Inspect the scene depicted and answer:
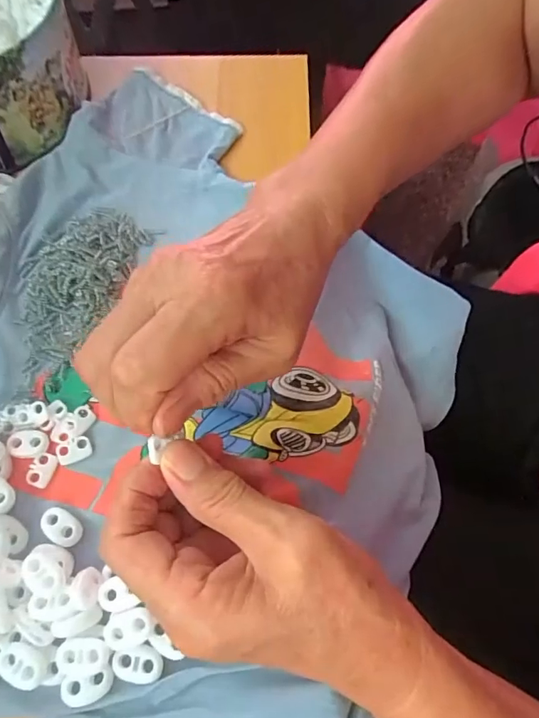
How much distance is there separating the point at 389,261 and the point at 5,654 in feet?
1.07

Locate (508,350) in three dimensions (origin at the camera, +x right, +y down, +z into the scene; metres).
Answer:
(0.183, -0.003, 0.396)

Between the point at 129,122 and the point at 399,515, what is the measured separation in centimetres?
34.4

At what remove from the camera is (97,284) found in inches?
11.43

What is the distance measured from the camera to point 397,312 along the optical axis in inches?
13.87

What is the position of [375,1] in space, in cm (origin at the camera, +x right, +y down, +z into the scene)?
(14.6, -51.5, 76.1)

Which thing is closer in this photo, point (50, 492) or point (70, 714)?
point (70, 714)

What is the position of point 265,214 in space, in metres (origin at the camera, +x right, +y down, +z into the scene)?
(-0.003, -0.063, 0.218)

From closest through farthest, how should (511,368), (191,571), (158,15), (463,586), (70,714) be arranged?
1. (191,571)
2. (70,714)
3. (463,586)
4. (511,368)
5. (158,15)

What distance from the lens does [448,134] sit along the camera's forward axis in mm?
295

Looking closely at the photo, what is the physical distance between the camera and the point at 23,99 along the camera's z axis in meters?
0.32

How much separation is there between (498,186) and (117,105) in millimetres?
521

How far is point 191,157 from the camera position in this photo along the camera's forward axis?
1.180ft

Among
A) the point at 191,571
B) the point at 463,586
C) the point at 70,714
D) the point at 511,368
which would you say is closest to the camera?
the point at 191,571

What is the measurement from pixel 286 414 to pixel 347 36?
76.4cm

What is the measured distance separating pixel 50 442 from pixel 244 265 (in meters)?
0.15

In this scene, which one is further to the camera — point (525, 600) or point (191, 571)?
point (525, 600)

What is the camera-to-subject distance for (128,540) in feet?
0.54

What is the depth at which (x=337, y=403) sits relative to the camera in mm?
267

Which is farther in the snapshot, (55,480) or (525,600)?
(525,600)

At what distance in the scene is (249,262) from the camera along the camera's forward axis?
0.618ft

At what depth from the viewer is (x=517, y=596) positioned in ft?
1.14

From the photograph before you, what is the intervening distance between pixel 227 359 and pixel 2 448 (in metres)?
0.14
